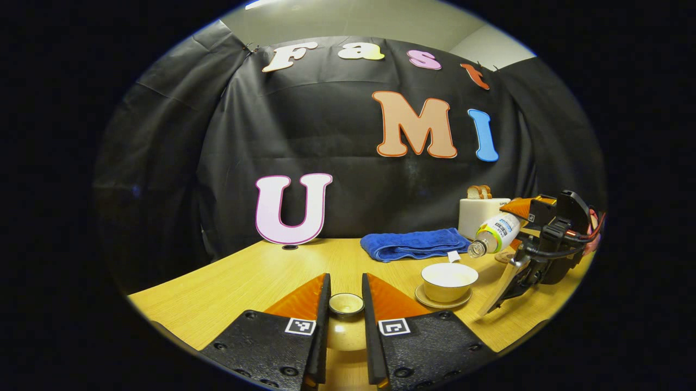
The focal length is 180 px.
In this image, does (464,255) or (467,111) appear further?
(467,111)

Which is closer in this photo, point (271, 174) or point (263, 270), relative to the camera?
point (263, 270)

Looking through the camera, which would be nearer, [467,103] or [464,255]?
[464,255]

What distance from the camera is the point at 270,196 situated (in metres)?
0.569

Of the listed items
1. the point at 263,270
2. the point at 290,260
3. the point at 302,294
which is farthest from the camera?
the point at 290,260

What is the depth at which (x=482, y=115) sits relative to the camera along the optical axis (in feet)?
1.934

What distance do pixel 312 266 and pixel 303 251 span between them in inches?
4.93

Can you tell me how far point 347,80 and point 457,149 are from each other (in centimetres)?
57.0

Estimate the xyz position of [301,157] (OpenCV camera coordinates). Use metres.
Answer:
(-0.168, -0.170, 0.614)

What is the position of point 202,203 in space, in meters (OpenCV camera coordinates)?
(-0.539, 0.025, 0.483)

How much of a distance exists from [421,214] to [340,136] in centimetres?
45.7

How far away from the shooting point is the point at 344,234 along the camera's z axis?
2.132 ft

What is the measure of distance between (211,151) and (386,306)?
72.6cm

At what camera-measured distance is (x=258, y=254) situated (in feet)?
1.360

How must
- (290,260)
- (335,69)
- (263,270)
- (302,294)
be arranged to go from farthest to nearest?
(335,69)
(290,260)
(263,270)
(302,294)

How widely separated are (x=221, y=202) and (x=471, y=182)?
99.9cm

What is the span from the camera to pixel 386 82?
587mm

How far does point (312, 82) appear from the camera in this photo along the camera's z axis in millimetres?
584

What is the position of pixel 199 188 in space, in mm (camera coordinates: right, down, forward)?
(-547, -40, 477)

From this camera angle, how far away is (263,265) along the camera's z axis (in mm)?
343

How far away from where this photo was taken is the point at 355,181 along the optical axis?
62.8 centimetres

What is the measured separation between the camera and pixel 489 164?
0.597m

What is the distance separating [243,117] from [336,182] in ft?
1.657
